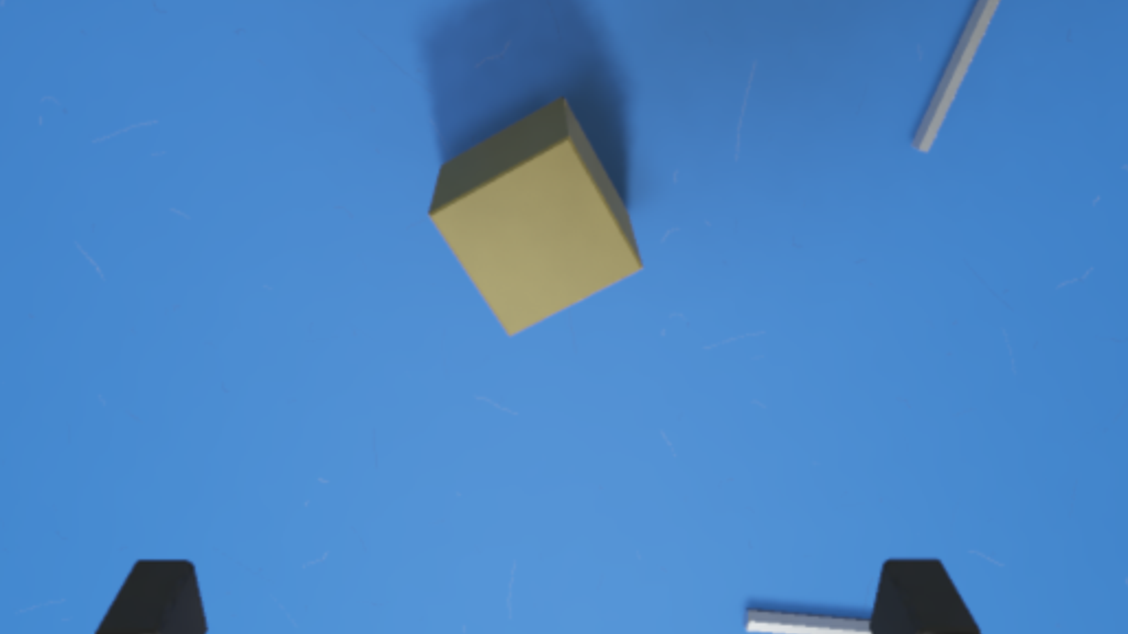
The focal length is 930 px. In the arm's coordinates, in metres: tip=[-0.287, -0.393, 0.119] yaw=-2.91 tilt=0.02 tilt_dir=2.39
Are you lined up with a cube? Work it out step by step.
Cube: at (534, 218)
Spot straight below the gripper: (532, 229)
Error right in the image ≈ 0.001 m
Error up in the image ≈ 0.004 m
Image right, in the arm's axes = (cos(yaw), sin(yaw)) = (cos(-2.91), sin(-2.91)) = (-0.973, -0.230)
Image up, in the arm's axes = (-sin(yaw), cos(yaw)) = (0.230, -0.973)
Move = error right × image right + error up × image up = 0.001 × (-0.973, -0.230) + 0.004 × (0.230, -0.973) = (0.000, -0.004) m
Goal = tip + move = (-0.287, -0.393) + (0.000, -0.004) = (-0.287, -0.397) m
Length of the move = √(0.000² + (-0.004)²) = 0.004 m
Lined up (within 0.02 m)? 0.004 < 0.02, so yes
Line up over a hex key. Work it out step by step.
Hex key: at (806, 624)
Spot straight below the gripper: (532, 229)
Error right in the image ≈ 0.115 m
Error up in the image ≈ -0.195 m
Image right, in the arm's axes = (cos(yaw), sin(yaw)) = (cos(-2.91), sin(-2.91)) = (-0.973, -0.230)
Image up, in the arm's axes = (-sin(yaw), cos(yaw)) = (0.230, -0.973)
Move = error right × image right + error up × image up = 0.115 × (-0.973, -0.230) + (-0.195) × (0.230, -0.973) = (-0.157, 0.163) m
Goal = tip + move = (-0.287, -0.393) + (-0.157, 0.163) = (-0.444, -0.230) m
Length of the move = √((-0.157)² + 0.163²) = 0.226 m
Lined up before moving (within 0.02 m)? 0.226 ≥ 0.02, so no
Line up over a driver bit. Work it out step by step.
Driver bit: at (971, 40)
Spot straight below the gripper: (532, 229)
Error right in the image ≈ 0.134 m
Error up in the image ≈ 0.044 m
Image right, in the arm's axes = (cos(yaw), sin(yaw)) = (cos(-2.91), sin(-2.91)) = (-0.973, -0.230)
Image up, in the arm's axes = (-sin(yaw), cos(yaw)) = (0.230, -0.973)
Move = error right × image right + error up × image up = 0.134 × (-0.973, -0.230) + 0.044 × (0.230, -0.973) = (-0.120, -0.074) m
Goal = tip + move = (-0.287, -0.393) + (-0.120, -0.074) = (-0.407, -0.467) m
Length of the move = √((-0.120)² + (-0.074)²) = 0.141 m
Lined up before moving (within 0.02 m)? 0.141 ≥ 0.02, so no
